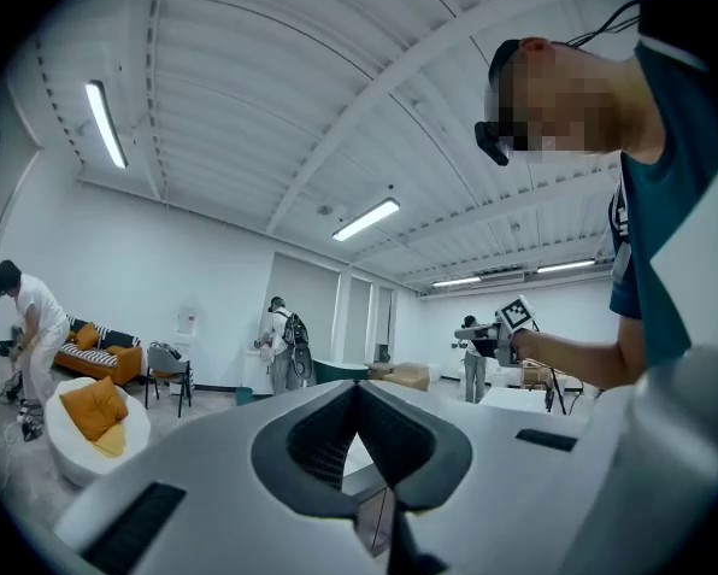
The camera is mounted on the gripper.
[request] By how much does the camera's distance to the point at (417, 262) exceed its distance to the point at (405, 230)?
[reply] 1.2 meters.
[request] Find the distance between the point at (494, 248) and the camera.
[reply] 3.1 meters.
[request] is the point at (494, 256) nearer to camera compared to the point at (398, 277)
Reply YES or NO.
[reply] YES.
